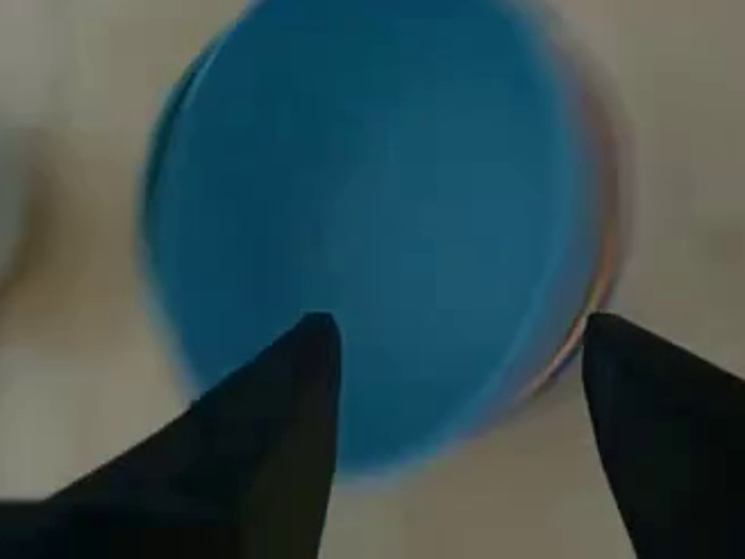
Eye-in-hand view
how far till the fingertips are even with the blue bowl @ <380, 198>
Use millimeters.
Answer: 133 mm
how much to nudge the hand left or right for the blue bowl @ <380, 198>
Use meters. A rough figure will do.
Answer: 0.02 m left
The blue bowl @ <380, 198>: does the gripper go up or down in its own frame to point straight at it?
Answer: down
